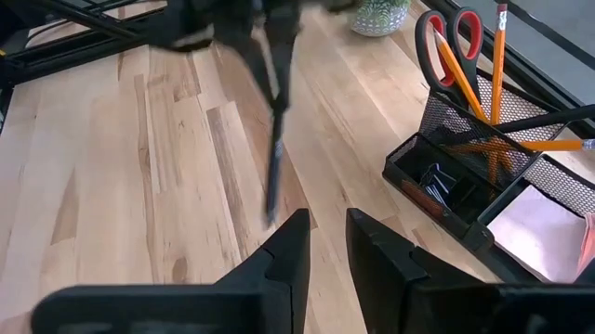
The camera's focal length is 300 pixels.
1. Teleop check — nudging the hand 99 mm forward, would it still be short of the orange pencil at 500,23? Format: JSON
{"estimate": true}
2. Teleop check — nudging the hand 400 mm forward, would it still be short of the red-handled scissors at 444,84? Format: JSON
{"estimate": false}
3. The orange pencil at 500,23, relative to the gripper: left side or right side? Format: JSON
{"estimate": "right"}
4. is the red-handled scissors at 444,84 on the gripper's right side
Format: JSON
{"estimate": true}
